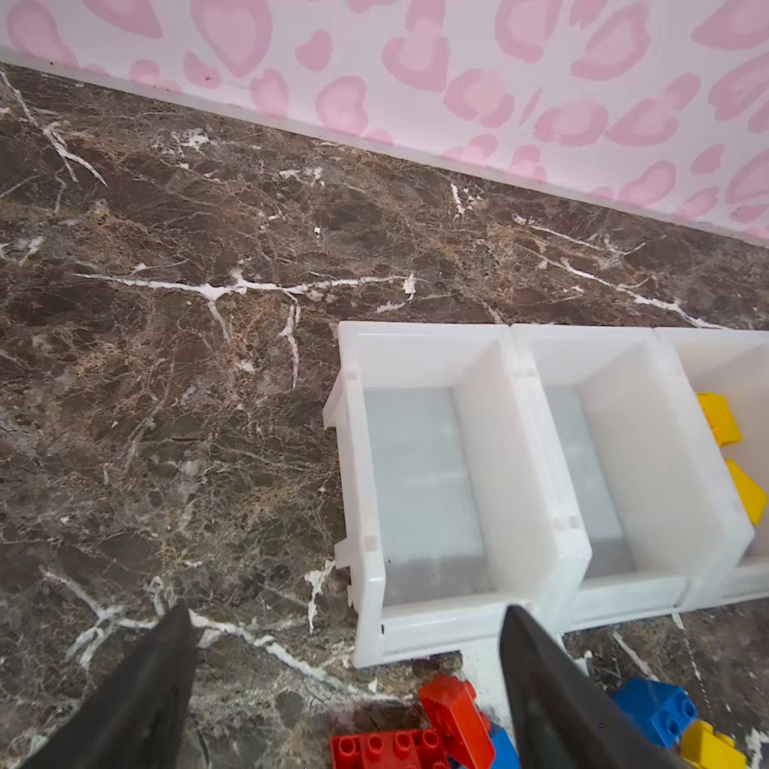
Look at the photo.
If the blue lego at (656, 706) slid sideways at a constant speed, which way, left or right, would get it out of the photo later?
left
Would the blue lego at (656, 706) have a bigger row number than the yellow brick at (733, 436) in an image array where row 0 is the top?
yes
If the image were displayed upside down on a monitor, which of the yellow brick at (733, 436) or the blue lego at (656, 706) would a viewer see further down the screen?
the yellow brick
